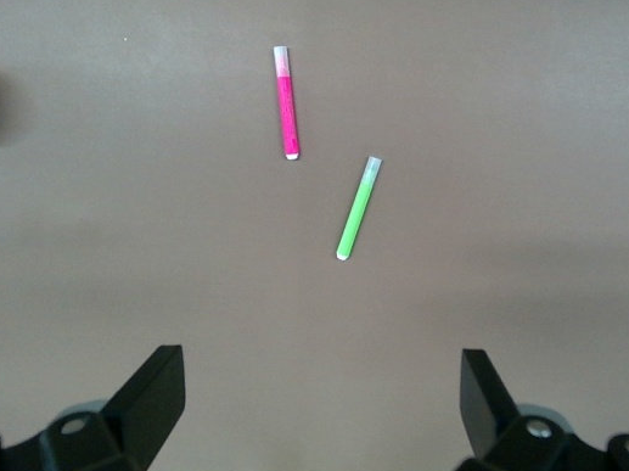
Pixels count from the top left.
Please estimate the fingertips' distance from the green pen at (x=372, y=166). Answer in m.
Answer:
Approx. 0.417m.
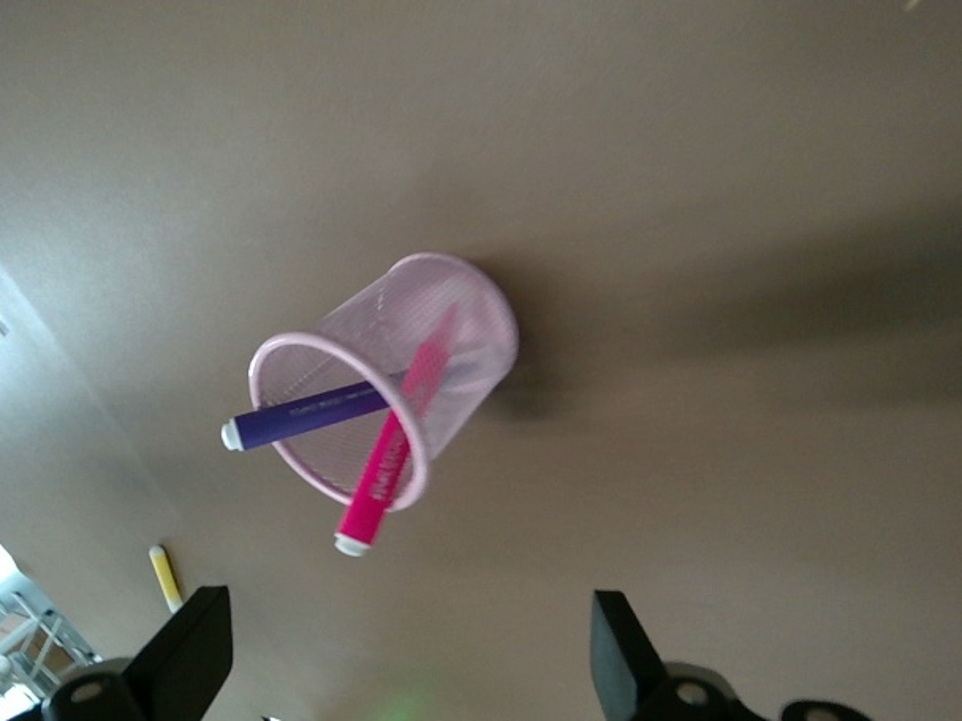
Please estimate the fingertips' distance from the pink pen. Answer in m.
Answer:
Approx. 0.088m.
